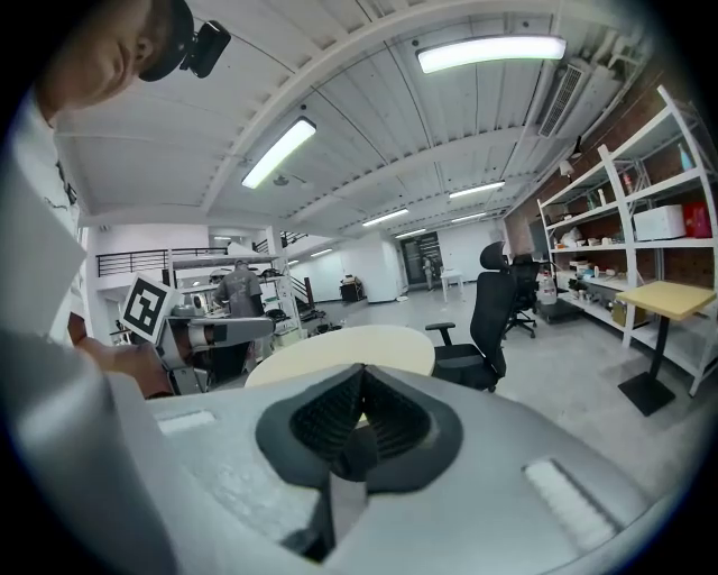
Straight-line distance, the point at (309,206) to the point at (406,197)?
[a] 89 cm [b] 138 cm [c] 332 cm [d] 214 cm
[d] 214 cm
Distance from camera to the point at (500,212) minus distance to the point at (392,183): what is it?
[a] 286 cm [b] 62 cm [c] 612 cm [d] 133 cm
[d] 133 cm
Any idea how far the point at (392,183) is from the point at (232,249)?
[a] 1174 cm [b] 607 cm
[b] 607 cm
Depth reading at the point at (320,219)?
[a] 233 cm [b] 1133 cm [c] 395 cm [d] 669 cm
[c] 395 cm
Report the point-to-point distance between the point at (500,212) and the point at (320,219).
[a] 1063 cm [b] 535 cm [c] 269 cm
[b] 535 cm
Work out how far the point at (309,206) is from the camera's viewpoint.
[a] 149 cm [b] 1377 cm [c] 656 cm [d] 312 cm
[d] 312 cm
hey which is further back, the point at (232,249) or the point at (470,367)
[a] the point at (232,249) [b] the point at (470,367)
[a] the point at (232,249)
